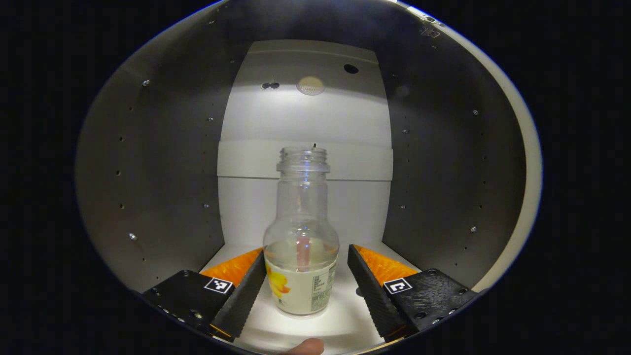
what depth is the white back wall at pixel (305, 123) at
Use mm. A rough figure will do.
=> 270 mm
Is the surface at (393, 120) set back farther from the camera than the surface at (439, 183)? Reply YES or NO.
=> YES
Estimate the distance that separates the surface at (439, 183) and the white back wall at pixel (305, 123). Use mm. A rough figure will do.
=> 245 mm
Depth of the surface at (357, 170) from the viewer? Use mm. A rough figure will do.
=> 276 mm
